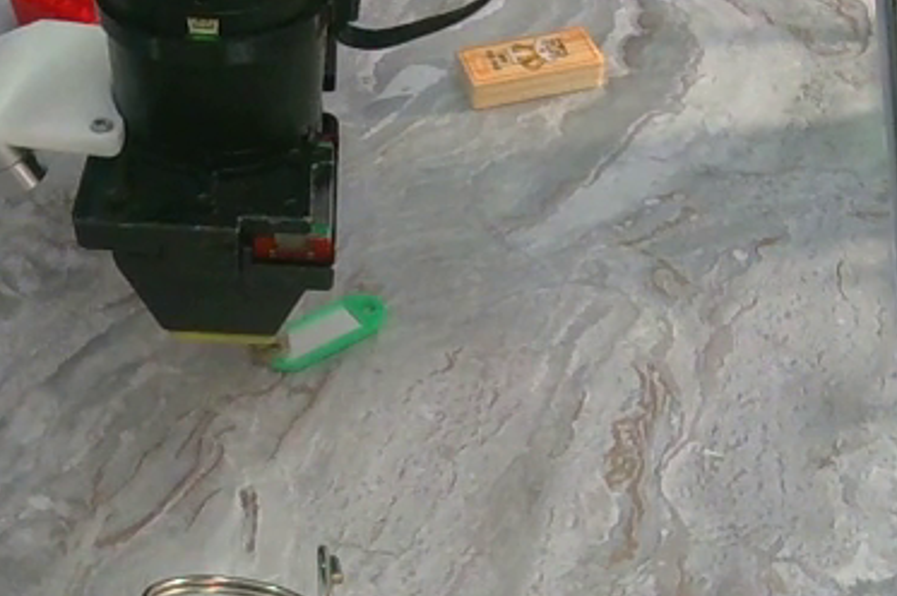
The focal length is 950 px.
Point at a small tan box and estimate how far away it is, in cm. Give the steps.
Position in the image: (559, 63)
Opposite edges: (466, 81), (601, 54)
Size in pixels = sqrt((601 - 466)^2 + (81 - 54)^2) = 138 px
Real size ≈ 6.2 cm
Distance from the camera = focal length * real size / size in pixels = 950 * 6.2 / 138 = 42.7 cm
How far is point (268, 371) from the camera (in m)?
0.34
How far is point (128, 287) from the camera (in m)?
0.37
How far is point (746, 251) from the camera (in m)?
0.35
